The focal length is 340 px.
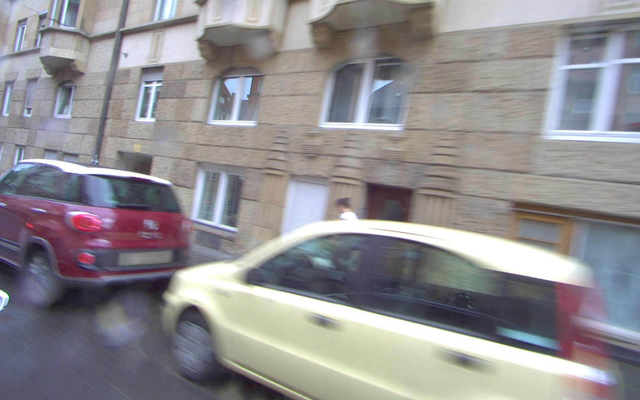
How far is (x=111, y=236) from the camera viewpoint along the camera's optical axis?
12.7 ft

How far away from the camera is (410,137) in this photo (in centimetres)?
647

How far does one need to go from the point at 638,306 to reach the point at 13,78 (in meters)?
25.4

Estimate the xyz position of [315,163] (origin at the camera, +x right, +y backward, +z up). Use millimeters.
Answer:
(-91, -7516, 779)

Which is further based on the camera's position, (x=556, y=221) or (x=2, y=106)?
(x=2, y=106)

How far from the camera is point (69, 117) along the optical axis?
14.5 meters

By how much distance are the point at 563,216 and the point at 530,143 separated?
1212 millimetres

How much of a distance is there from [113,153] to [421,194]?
10923 mm

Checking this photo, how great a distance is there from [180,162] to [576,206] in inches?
374

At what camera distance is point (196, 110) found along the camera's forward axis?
390 inches

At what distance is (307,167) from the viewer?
7.62 metres

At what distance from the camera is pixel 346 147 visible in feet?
23.2

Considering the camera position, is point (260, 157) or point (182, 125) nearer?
point (260, 157)

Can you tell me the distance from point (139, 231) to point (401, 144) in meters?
4.63

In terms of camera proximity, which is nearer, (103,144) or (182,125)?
(182,125)

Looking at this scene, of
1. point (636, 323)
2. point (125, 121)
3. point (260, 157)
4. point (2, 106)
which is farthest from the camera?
point (2, 106)

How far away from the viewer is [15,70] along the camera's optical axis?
18.0 metres

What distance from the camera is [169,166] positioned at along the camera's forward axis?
10257 millimetres

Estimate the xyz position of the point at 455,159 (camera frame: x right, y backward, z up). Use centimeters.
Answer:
(241, -595, 69)

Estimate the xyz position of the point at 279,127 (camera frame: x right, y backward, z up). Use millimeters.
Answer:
(-972, -8160, 1673)

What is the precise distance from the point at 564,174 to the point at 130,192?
6.13 m

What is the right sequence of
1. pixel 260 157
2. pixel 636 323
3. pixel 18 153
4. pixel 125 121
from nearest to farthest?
pixel 636 323 < pixel 260 157 < pixel 125 121 < pixel 18 153

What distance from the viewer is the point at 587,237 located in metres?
5.09
